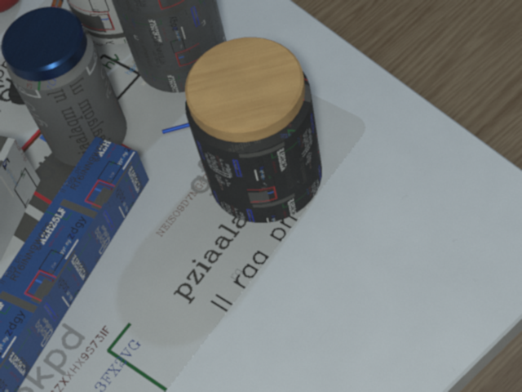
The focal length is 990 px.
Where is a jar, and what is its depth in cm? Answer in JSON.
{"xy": [62, 82], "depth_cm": 71.9}
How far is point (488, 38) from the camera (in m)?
1.909
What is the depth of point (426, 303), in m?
0.710
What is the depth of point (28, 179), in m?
0.790
